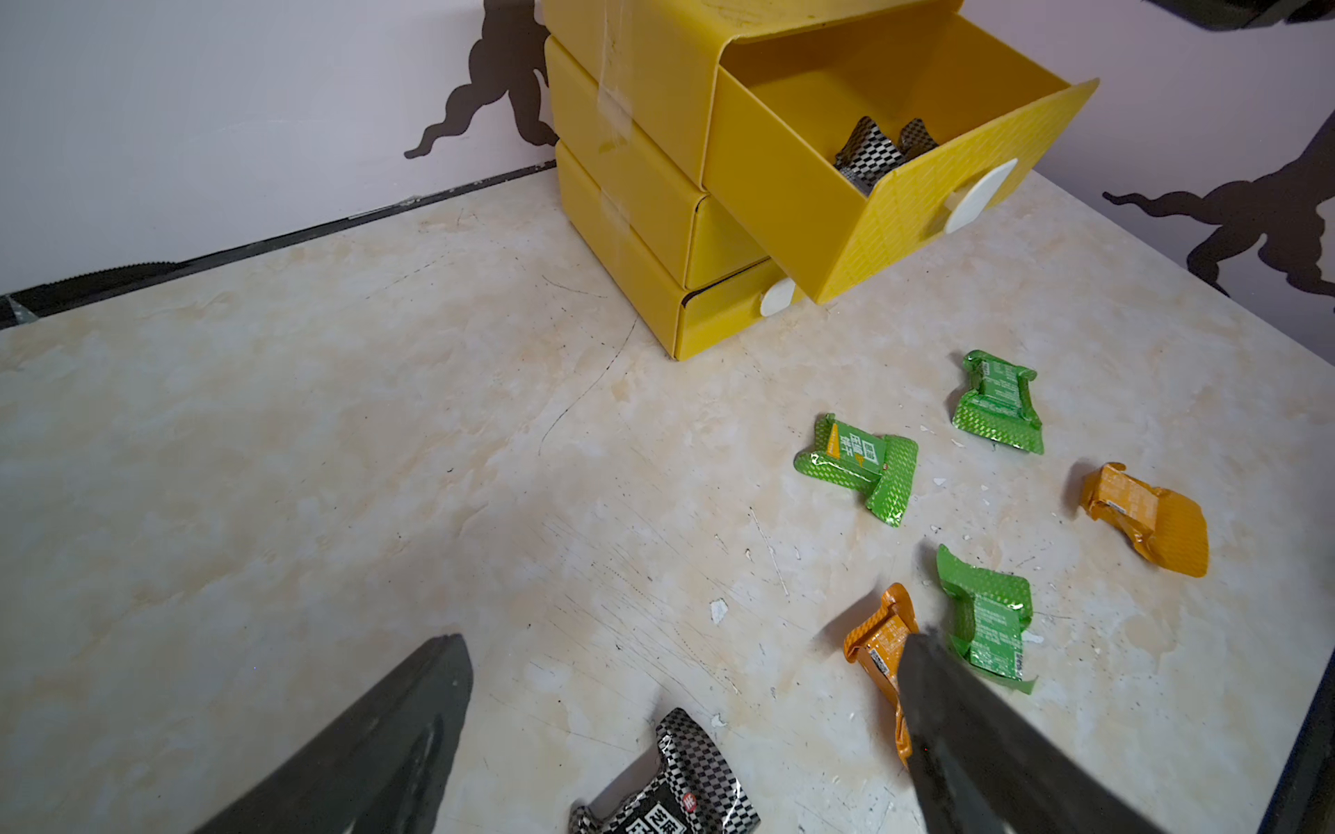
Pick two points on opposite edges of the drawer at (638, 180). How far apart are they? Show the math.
Real span ≈ 19.8 cm
Edge pixels: (550, 88), (727, 273)
Span in pixels = √((727 - 550)² + (273 - 88)²) = 256 px
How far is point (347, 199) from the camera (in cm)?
45.4
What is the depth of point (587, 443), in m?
0.34
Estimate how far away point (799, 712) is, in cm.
27.0
